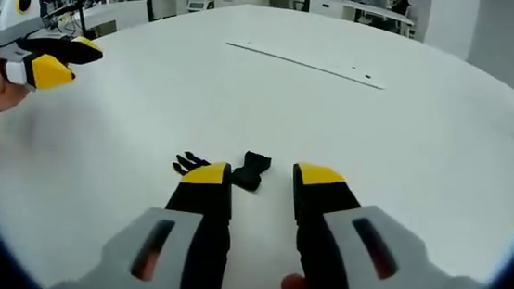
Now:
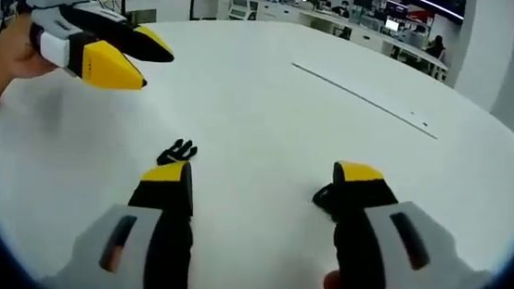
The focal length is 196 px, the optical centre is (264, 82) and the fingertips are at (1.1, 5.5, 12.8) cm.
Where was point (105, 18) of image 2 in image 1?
[50, 38]
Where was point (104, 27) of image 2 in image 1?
[48, 45]
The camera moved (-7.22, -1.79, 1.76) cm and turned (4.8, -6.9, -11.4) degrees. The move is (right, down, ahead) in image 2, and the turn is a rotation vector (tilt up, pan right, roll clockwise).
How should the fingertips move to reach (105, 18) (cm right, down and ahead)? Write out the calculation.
In image 1: (50, 38)
Lens distortion: too large to triangulate
Estimated depth ≈ 13.4 cm
Right of the camera ≈ -15.3 cm
Down from the camera ≈ -6.3 cm
Offset = (right, down, depth) - fingertips = (-15.3, -6.3, 13.4) - (1.1, 5.5, 12.8) = (-16.4, -11.8, 0.6) cm
Between the fingers? no
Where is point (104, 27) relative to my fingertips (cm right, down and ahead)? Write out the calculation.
In image 1: (48, 45)
Lens distortion: too large to triangulate
Estimated depth ≈ 13.6 cm
Right of the camera ≈ -15.4 cm
Down from the camera ≈ -5.4 cm
Offset = (right, down, depth) - fingertips = (-15.4, -5.4, 13.6) - (1.1, 5.5, 12.8) = (-16.5, -10.9, 0.8) cm
Between the fingers? no
